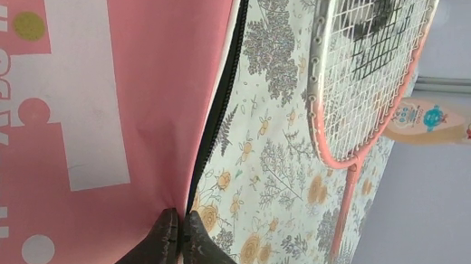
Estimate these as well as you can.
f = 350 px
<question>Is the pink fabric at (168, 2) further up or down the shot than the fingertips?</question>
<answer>The pink fabric at (168, 2) is further up in the shot.</answer>
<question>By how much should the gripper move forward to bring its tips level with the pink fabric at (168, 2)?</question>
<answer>6.3 cm from the fingertips.</answer>
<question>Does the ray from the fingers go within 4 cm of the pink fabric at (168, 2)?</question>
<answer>No.</answer>
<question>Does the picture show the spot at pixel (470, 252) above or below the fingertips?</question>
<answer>In the picture, the spot at pixel (470, 252) is below the fingertips.</answer>
